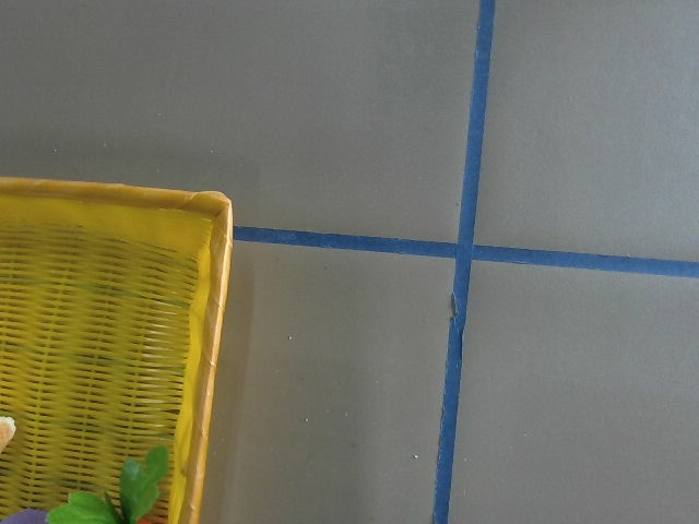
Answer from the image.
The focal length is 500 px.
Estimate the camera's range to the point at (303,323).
approximately 0.348 meters
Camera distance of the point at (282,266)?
approximately 0.350 meters
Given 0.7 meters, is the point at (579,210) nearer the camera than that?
yes
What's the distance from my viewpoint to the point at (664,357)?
approximately 0.327 meters
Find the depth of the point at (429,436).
approximately 0.340 meters
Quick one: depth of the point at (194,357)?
approximately 0.316 meters
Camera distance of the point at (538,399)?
approximately 0.334 meters
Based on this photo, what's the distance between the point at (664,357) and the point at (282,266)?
approximately 0.259 meters
